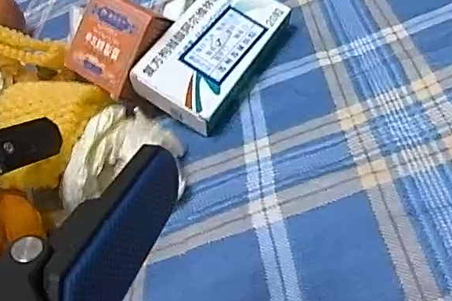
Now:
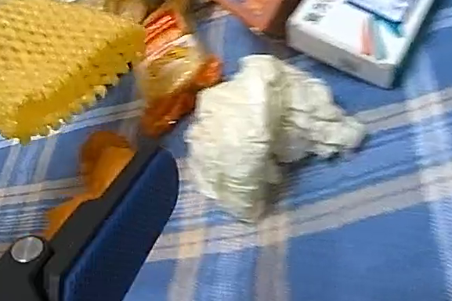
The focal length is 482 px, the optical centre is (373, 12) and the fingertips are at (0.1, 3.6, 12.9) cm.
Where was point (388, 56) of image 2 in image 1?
[205, 109]
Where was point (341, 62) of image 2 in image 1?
[179, 116]
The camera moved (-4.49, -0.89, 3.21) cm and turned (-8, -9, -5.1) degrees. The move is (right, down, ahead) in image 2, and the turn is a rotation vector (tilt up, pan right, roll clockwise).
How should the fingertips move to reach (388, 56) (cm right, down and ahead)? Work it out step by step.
Match in image 1: (205, 109)
Lens distortion: too large to triangulate
Depth by eye ≈ 20.1 cm
Right of the camera = (x - centre x) · depth / focal length = (388 - 373) · 20.1 / 482 = 0.6 cm
Down from the camera = (y - centre y) · depth / focal length = (56 - 12) · 20.1 / 482 = 1.8 cm
Offset = (right, down, depth) - fingertips = (0.6, 1.8, 20.1) - (0.1, 3.6, 12.9) = (0.5, -1.8, 7.2) cm
Between the fingers? no
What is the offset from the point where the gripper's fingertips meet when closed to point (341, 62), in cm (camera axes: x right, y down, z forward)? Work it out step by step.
Match in image 1: (179, 116)
Lens distortion: too large to triangulate
Depth by eye ≈ 20.7 cm
Right of the camera = (x - centre x) · depth / focal length = (341 - 373) · 20.7 / 482 = -1.4 cm
Down from the camera = (y - centre y) · depth / focal length = (62 - 12) · 20.7 / 482 = 2.1 cm
Offset = (right, down, depth) - fingertips = (-1.4, 2.1, 20.7) - (0.1, 3.6, 12.9) = (-1.5, -1.5, 7.8) cm
Between the fingers? no
